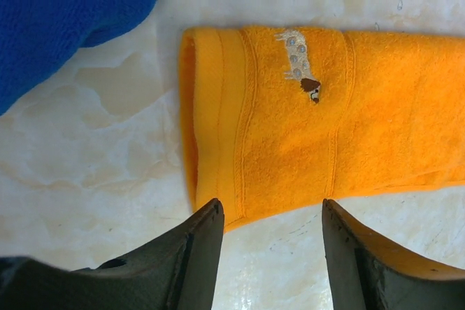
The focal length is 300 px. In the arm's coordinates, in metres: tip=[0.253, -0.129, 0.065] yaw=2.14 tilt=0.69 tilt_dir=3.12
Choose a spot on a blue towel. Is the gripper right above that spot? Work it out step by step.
Blue towel: at (29, 33)
Where the gripper would land: (241, 178)
Error right in the image ≈ -0.085 m
Error up in the image ≈ 0.076 m
Image right, in the arm's axes = (cos(yaw), sin(yaw)) = (cos(2.14), sin(2.14)) = (-0.539, 0.842)
Image up, in the arm's axes = (-sin(yaw), cos(yaw)) = (-0.842, -0.539)
Move = error right × image right + error up × image up = -0.085 × (-0.539, 0.842) + 0.076 × (-0.842, -0.539) = (-0.018, -0.113) m
Target = tip + move = (0.253, -0.129) + (-0.018, -0.113) = (0.235, -0.242) m
Length of the move = √((-0.018)² + (-0.113)²) = 0.114 m
Lined up (within 0.02 m)? 0.114 ≥ 0.02, so no
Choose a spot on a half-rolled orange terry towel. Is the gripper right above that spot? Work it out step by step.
Half-rolled orange terry towel: at (329, 113)
Where the gripper would land: (241, 178)
Error right in the image ≈ 0.059 m
Error up in the image ≈ 0.038 m
Image right, in the arm's axes = (cos(yaw), sin(yaw)) = (cos(2.14), sin(2.14)) = (-0.539, 0.842)
Image up, in the arm's axes = (-sin(yaw), cos(yaw)) = (-0.842, -0.539)
Move = error right × image right + error up × image up = 0.059 × (-0.539, 0.842) + 0.038 × (-0.842, -0.539) = (-0.064, 0.029) m
Target = tip + move = (0.253, -0.129) + (-0.064, 0.029) = (0.189, -0.100) m
Length of the move = √((-0.064)² + 0.029²) = 0.070 m
Lined up (within 0.02 m)? 0.070 ≥ 0.02, so no
